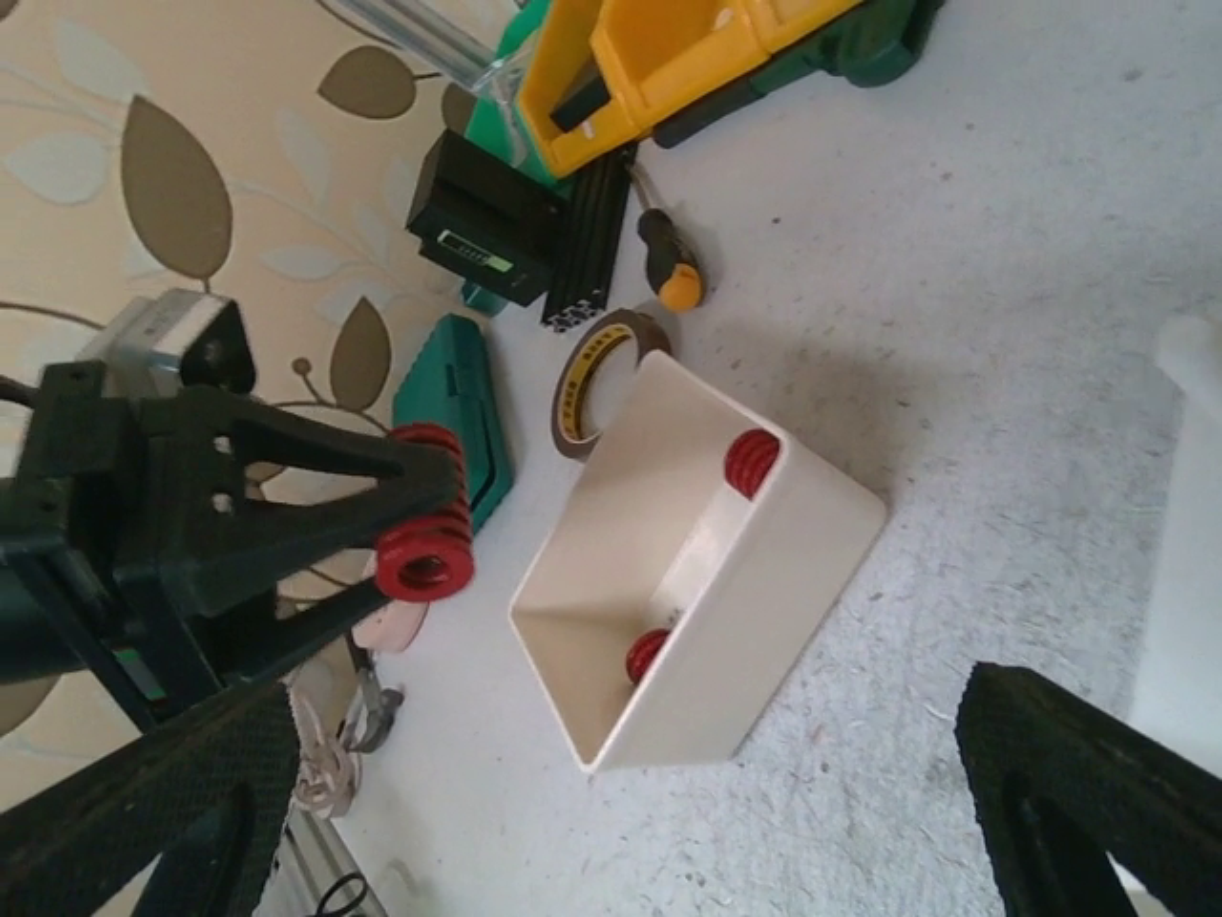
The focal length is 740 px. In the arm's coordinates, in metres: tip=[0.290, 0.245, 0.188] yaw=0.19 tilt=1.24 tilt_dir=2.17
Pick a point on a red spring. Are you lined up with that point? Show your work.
Red spring: at (753, 453)
Where the gripper would land if it went straight down: (1158, 830)
Gap right in the image ~ -0.089 m
Gap up in the image ~ 0.148 m
Image right, in the arm's axes = (cos(yaw), sin(yaw)) = (cos(0.19), sin(0.19)) = (0.982, 0.189)
Image up, in the arm's axes = (-sin(yaw), cos(yaw)) = (-0.189, 0.982)
Move = gap right * image right + gap up * image up = -0.089 * (0.982, 0.189) + 0.148 * (-0.189, 0.982) = (-0.115, 0.129) m
New position = tip + move = (0.290, 0.245) + (-0.115, 0.129) = (0.175, 0.374) m
Length of the move = sqrt((-0.115)**2 + 0.129**2) = 0.173 m
Lined up (within 0.02 m)? 0.173 >= 0.02, so no
